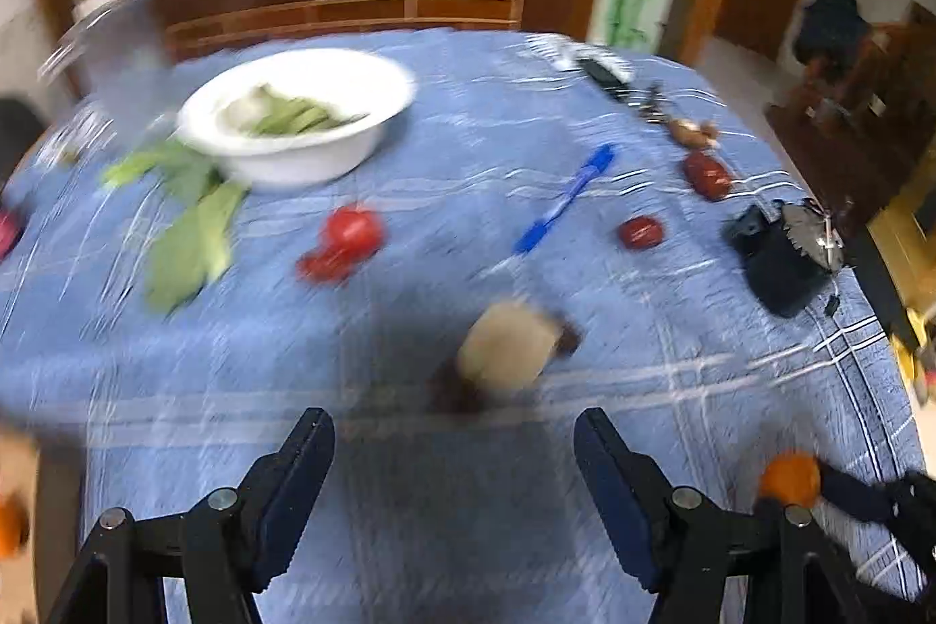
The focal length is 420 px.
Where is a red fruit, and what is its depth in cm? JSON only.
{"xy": [642, 231], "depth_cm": 22.7}
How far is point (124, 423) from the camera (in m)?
0.157
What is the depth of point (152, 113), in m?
0.246
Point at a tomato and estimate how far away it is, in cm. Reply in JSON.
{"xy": [353, 228], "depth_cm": 20.7}
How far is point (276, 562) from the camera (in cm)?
6.4
